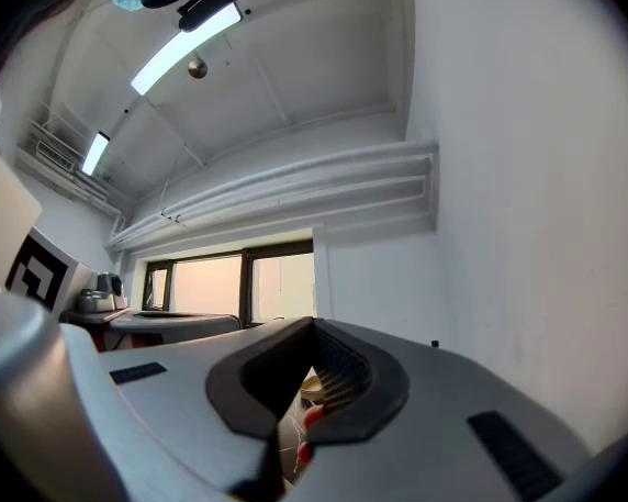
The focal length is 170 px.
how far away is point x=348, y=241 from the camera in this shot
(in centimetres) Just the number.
140

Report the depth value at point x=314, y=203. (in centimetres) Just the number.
155

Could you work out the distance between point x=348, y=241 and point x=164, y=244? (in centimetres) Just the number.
289

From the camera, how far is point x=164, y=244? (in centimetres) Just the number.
221

